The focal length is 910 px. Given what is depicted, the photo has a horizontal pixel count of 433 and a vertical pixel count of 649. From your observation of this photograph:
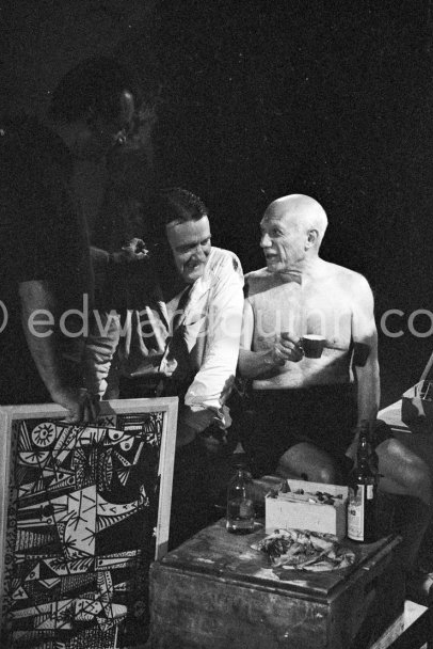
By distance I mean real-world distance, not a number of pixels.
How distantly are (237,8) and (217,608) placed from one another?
2.33 metres

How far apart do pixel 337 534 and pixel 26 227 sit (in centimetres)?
170

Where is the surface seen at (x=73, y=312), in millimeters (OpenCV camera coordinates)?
(-571, -48, 3629)

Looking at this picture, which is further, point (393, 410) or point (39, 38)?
point (393, 410)

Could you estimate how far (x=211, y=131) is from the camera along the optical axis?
12.3 feet

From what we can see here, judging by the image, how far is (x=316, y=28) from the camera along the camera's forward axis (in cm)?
372

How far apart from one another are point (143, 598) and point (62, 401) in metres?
0.93

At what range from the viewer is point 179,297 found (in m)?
3.87

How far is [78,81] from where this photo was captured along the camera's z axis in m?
3.55

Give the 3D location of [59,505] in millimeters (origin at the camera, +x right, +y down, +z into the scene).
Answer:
(-631, 725, 3631)

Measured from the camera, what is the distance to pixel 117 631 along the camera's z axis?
379 cm

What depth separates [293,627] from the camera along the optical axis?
3.11m

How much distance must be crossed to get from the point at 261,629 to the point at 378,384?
126 centimetres

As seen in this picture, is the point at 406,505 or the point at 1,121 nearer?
the point at 1,121

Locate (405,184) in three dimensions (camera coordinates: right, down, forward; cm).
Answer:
(79, -58, 379)

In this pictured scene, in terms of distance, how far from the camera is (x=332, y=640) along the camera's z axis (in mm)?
3074

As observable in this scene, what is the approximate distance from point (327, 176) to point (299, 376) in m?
0.85

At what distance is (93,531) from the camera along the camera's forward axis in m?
3.70

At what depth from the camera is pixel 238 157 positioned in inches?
149

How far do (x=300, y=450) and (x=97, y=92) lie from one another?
173 cm
